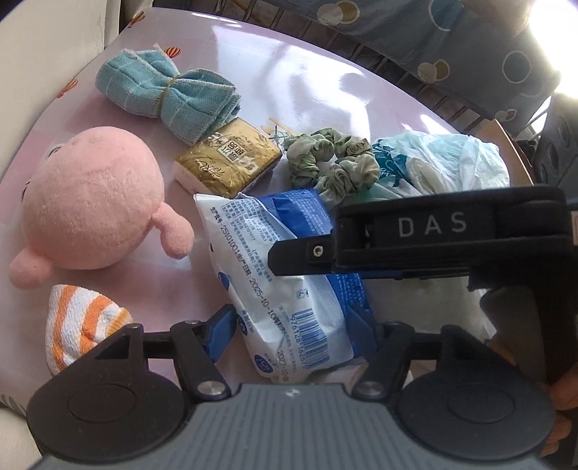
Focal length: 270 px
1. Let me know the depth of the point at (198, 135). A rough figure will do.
8in
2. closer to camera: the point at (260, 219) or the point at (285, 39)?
The point at (260, 219)
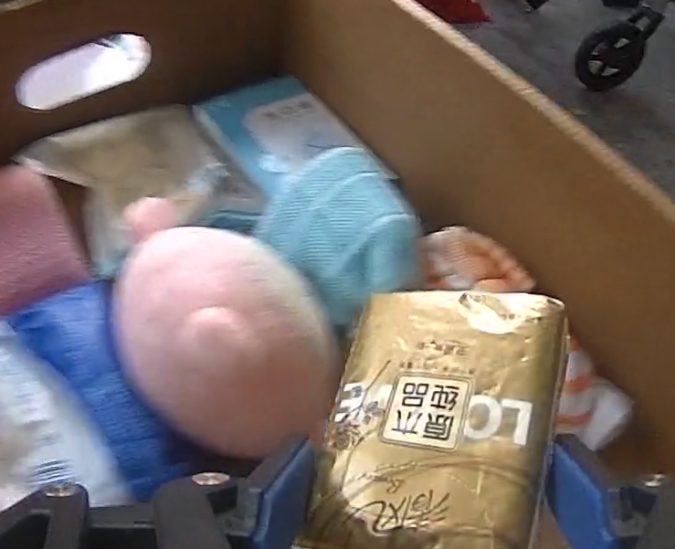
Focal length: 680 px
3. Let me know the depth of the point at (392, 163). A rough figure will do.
15in
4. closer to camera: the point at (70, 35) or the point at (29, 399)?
The point at (29, 399)
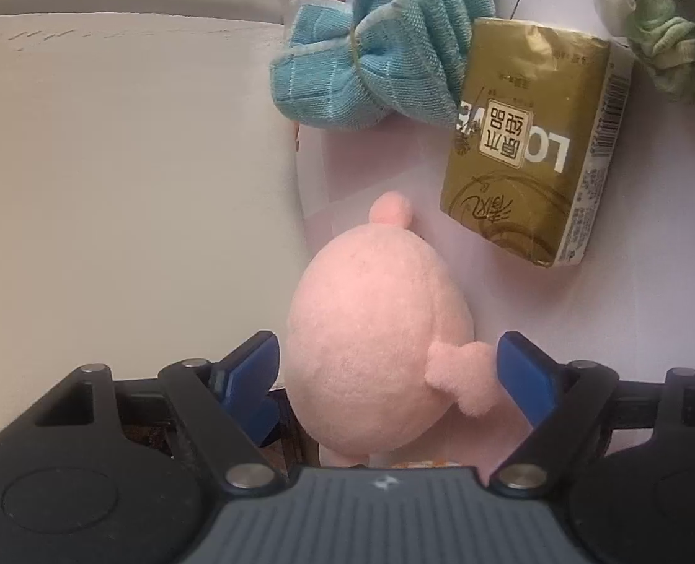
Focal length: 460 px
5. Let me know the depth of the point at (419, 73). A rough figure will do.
7in
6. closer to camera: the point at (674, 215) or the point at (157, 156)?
The point at (674, 215)
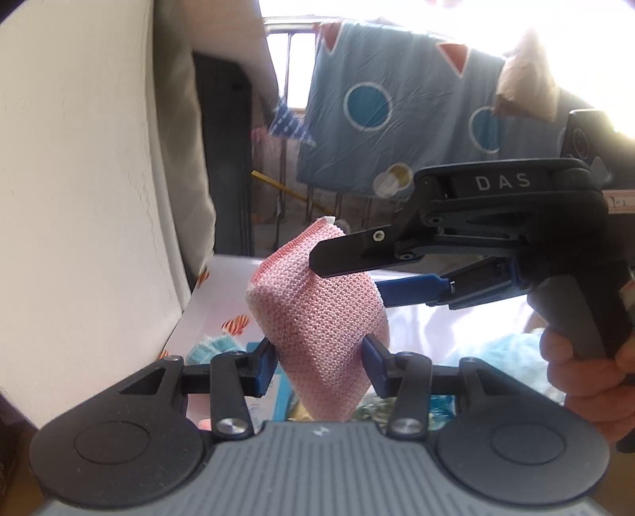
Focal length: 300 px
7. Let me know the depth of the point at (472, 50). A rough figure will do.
35in
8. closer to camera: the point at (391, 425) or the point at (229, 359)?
The point at (391, 425)
